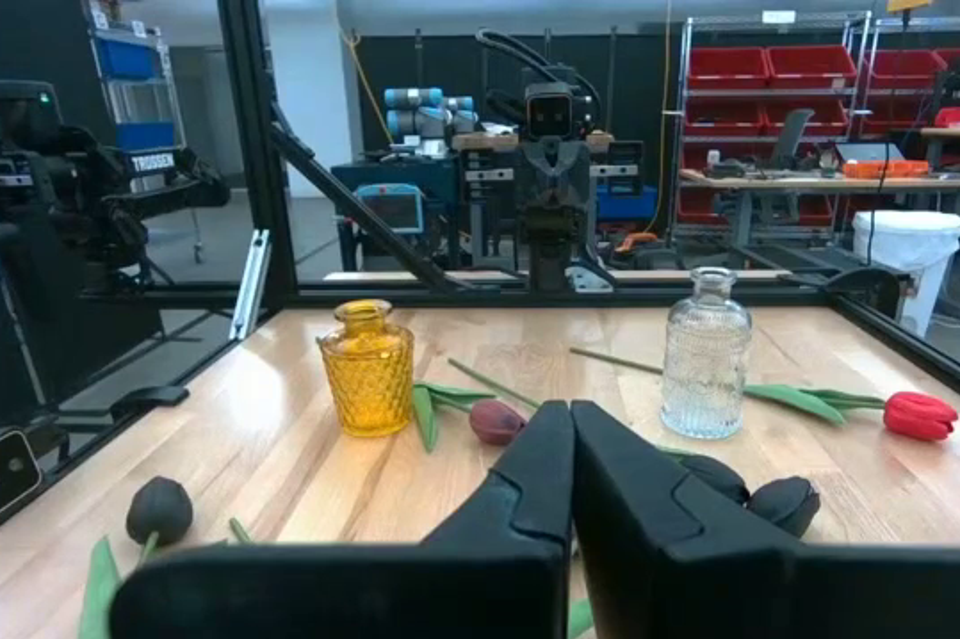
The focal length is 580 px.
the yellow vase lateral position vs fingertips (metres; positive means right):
-0.126
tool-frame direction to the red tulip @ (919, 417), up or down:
down
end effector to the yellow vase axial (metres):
0.306
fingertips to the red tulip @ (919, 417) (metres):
0.440
